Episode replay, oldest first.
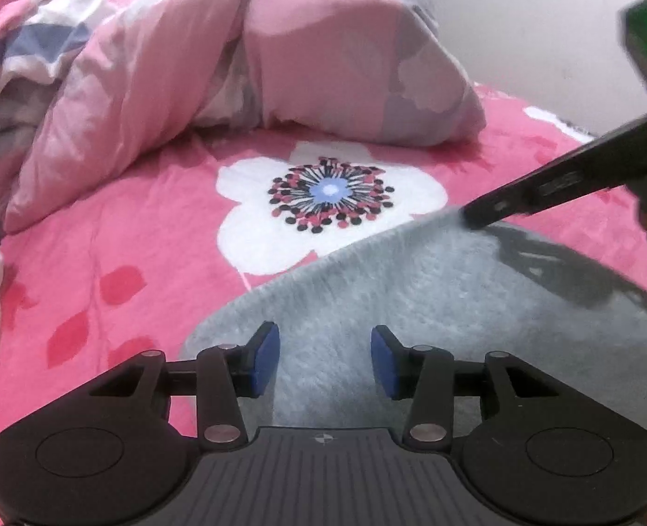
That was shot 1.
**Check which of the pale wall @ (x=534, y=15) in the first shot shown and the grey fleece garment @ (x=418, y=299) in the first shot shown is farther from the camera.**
the pale wall

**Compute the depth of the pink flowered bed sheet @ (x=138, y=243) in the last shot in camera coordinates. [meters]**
approximately 0.311m

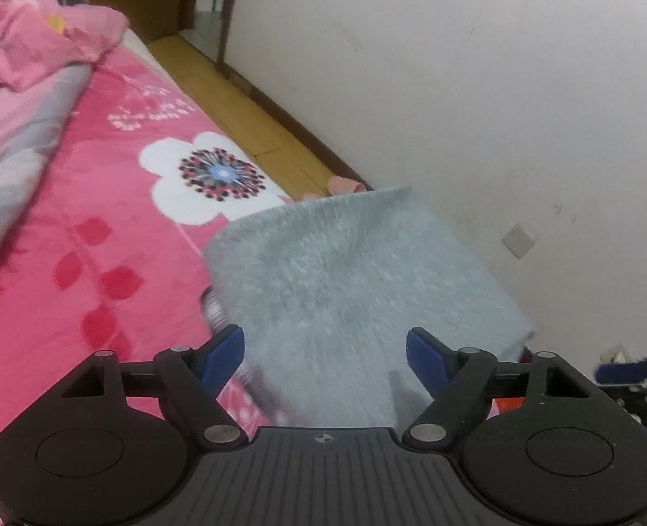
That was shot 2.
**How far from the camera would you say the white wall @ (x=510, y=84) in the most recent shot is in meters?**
approximately 0.751m

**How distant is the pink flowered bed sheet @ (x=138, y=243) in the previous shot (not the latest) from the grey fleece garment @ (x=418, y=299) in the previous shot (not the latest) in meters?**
approximately 0.280m

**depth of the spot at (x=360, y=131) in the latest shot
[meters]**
approximately 1.231m

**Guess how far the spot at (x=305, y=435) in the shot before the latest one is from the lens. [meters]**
approximately 0.064m

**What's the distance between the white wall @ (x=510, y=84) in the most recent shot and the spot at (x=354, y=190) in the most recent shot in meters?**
approximately 0.689m

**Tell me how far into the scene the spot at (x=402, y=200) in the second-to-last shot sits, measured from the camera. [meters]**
approximately 0.341m

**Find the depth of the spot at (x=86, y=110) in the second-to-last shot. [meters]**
approximately 0.336m

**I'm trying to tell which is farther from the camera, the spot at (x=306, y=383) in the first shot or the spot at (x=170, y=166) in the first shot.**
the spot at (x=170, y=166) in the first shot

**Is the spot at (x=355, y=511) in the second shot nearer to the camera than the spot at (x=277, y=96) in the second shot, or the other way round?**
the spot at (x=355, y=511) in the second shot

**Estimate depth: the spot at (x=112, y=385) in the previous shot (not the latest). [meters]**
approximately 0.075m

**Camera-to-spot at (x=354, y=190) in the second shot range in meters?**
approximately 1.284m

